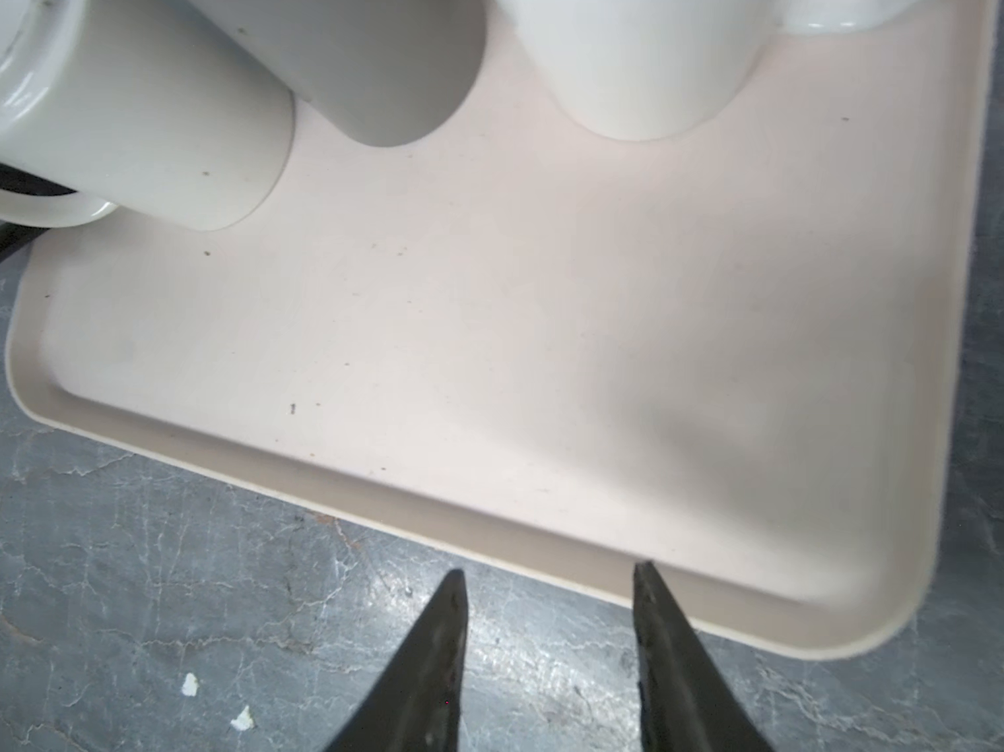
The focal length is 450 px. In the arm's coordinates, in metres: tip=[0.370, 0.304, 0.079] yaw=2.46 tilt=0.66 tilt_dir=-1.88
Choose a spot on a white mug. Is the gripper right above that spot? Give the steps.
White mug: at (61, 74)
Where the gripper would land: (593, 522)
Offset right in the image: about -0.141 m
Offset up in the image: about 0.126 m
Image right, in the arm's axes = (cos(yaw), sin(yaw)) = (cos(2.46), sin(2.46)) = (-0.777, 0.630)
Image up, in the arm's axes = (-sin(yaw), cos(yaw)) = (-0.630, -0.777)
Move = offset right * image right + offset up * image up = -0.141 * (-0.777, 0.630) + 0.126 * (-0.630, -0.777) = (0.030, -0.187) m
Goal = tip + move = (0.370, 0.304) + (0.030, -0.187) = (0.400, 0.117) m
Length of the move = sqrt(0.030^2 + (-0.187)^2) = 0.189 m
Lined up (within 0.02 m)? 0.189 >= 0.02, so no
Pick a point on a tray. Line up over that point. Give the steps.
Tray: at (562, 351)
Where the gripper would land: (593, 522)
Offset right in the image: about -0.011 m
Offset up in the image: about 0.056 m
Image right, in the arm's axes = (cos(yaw), sin(yaw)) = (cos(2.46), sin(2.46)) = (-0.777, 0.630)
Image up, in the arm's axes = (-sin(yaw), cos(yaw)) = (-0.630, -0.777)
Move = offset right * image right + offset up * image up = -0.011 * (-0.777, 0.630) + 0.056 * (-0.630, -0.777) = (-0.027, -0.050) m
Goal = tip + move = (0.370, 0.304) + (-0.027, -0.050) = (0.343, 0.254) m
Length of the move = sqrt((-0.027)^2 + (-0.050)^2) = 0.057 m
Lined up before the move (within 0.02 m)? 0.057 >= 0.02, so no
